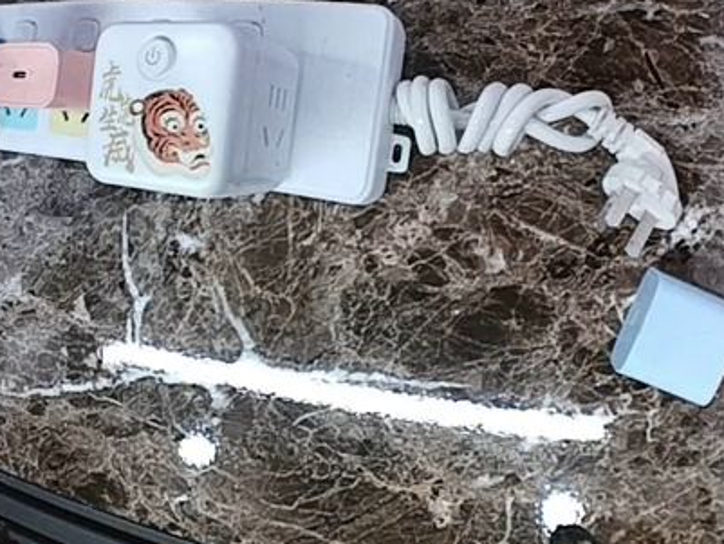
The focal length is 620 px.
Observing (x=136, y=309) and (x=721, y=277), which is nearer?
(x=721, y=277)

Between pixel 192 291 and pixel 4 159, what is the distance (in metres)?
0.145

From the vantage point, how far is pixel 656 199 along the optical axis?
0.709ft

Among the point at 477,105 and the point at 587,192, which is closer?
the point at 477,105

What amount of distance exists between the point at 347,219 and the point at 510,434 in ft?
0.393

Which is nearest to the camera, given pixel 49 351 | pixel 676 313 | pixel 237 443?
pixel 676 313

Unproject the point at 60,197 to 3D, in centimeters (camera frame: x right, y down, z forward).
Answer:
(-16.2, -4.0, 30.5)

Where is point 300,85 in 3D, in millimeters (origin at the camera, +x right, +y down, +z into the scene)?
(-23, -72, 231)

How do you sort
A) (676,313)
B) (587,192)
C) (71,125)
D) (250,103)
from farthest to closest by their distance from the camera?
(71,125)
(587,192)
(676,313)
(250,103)

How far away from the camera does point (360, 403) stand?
0.922 ft

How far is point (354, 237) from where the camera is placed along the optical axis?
270 mm

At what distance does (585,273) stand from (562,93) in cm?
7.4

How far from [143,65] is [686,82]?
21.1 cm

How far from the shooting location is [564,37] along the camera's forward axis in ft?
0.772

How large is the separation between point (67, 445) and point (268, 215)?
0.192m

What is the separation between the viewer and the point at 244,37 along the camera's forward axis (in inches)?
7.15

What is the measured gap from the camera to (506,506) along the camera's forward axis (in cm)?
27.1

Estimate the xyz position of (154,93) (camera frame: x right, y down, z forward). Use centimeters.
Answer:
(-6.6, -5.7, 18.4)

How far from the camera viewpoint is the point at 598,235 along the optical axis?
0.245m

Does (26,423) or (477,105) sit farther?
(26,423)

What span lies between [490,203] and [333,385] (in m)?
0.108

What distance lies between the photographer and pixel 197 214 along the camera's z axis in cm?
28.6

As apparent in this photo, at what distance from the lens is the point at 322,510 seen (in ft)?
0.965
